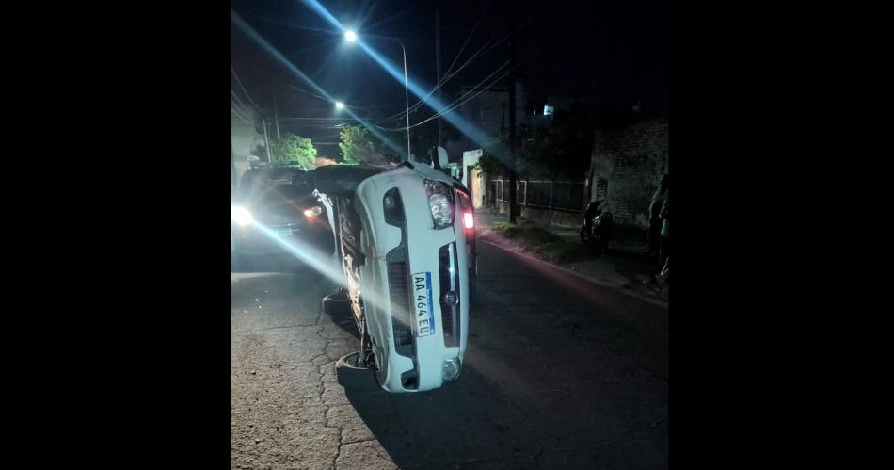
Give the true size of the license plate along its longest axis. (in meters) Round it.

0.4 m

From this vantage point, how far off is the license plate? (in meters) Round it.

3.8 m

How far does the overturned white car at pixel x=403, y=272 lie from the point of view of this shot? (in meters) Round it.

3.8 m

